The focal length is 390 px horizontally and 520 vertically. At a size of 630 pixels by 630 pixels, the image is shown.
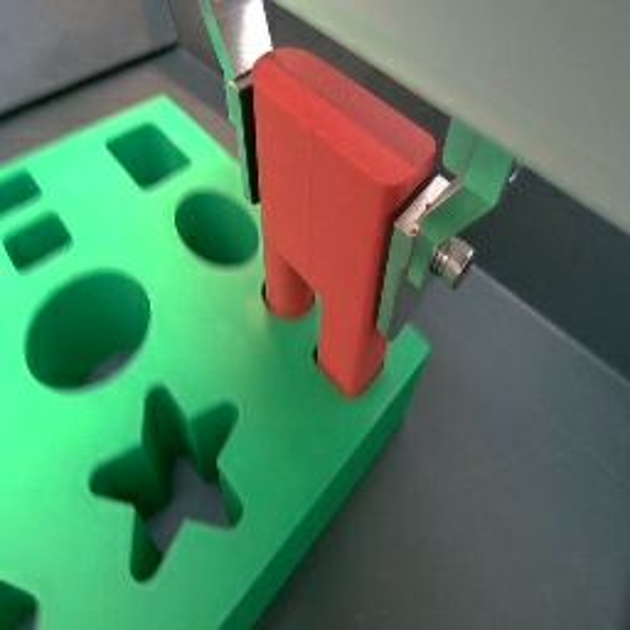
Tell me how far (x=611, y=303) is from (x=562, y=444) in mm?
77

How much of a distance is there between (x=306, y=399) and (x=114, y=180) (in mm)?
154

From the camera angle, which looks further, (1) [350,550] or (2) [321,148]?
(1) [350,550]

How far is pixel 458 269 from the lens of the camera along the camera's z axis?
108 mm

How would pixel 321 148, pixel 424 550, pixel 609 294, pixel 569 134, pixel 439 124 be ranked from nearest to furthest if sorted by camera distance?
pixel 569 134
pixel 321 148
pixel 424 550
pixel 609 294
pixel 439 124

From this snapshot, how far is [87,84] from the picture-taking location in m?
0.369

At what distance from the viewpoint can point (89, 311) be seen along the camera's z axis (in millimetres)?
199

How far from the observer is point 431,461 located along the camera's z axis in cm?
20.8

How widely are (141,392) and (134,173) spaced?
0.157 m

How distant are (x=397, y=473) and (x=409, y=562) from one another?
3.3cm

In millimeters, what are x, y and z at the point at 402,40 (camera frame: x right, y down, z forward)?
(19, -41, 76)

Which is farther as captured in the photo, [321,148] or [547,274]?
[547,274]

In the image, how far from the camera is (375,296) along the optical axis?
0.128m

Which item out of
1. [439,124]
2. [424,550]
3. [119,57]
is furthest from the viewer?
[119,57]

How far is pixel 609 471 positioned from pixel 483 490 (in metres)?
0.077

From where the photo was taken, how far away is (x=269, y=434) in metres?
0.154

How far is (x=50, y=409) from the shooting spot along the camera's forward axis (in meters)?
0.151

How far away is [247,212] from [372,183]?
12.9 cm

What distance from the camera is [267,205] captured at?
14.7 cm

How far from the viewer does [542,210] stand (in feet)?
0.809

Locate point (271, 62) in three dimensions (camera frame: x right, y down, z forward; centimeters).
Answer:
(-1.1, -6.1, 12.3)

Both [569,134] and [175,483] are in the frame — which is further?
[175,483]

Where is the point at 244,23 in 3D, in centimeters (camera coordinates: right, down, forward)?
(-2.1, -7.4, 13.0)
